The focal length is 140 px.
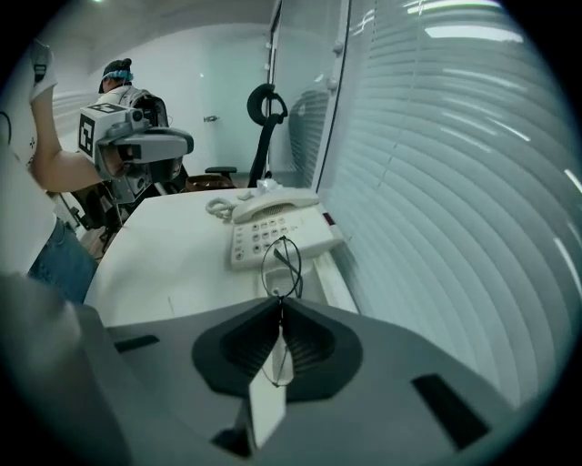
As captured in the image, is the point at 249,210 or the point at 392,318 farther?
the point at 249,210

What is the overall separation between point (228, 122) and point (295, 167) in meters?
1.217

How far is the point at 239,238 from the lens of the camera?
26.6cm

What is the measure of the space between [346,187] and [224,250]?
0.991 ft

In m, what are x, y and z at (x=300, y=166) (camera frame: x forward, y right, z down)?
(0.554, 0.044, -0.283)

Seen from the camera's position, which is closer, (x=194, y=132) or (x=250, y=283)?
(x=250, y=283)

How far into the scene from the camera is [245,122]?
1.203 metres

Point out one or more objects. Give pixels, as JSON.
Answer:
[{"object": "glasses", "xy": [283, 263]}]

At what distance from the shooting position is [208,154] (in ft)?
4.384

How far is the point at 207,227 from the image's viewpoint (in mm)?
306

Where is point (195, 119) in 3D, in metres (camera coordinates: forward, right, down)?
(1.021, -0.983, -1.173)

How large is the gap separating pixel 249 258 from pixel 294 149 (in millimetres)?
584

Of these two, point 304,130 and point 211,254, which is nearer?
point 211,254

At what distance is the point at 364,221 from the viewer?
9.95 inches

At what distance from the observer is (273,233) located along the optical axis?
0.263 metres

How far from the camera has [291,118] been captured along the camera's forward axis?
589 millimetres

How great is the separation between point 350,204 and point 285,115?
554mm

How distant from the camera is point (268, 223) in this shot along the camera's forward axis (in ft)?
0.940
